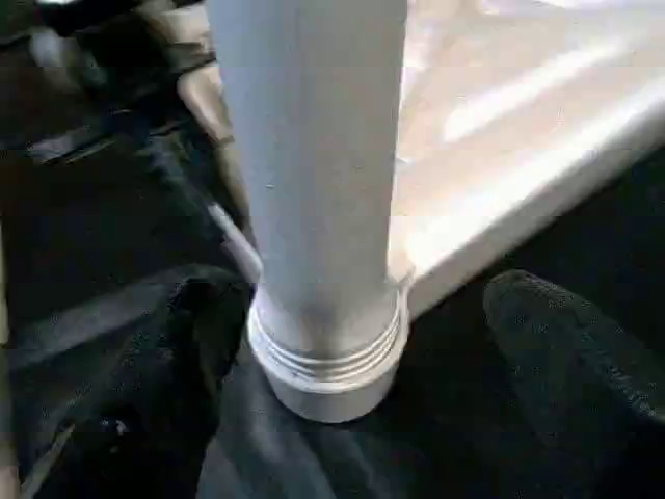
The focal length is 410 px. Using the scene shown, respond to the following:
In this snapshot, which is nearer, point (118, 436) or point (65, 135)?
point (118, 436)

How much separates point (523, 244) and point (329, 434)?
0.142 metres

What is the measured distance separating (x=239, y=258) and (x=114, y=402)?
150 millimetres

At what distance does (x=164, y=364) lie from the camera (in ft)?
0.222

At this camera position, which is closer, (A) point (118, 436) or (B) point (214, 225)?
(A) point (118, 436)

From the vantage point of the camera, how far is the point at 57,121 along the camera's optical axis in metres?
0.303

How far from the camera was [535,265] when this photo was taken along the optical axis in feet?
0.683

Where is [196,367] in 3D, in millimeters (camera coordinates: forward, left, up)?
(74, 24, -21)

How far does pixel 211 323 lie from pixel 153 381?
0.017 meters

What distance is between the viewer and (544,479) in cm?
13.8

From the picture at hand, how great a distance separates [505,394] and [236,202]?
0.169 metres

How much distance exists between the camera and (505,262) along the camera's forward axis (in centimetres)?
20.9

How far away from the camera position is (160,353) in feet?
0.226

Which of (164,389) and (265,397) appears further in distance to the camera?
(265,397)

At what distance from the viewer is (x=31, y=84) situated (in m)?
0.341

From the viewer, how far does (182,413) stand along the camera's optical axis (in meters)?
0.069

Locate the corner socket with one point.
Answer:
[327,348]

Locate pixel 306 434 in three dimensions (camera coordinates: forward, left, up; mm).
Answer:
(149, 9, -66)
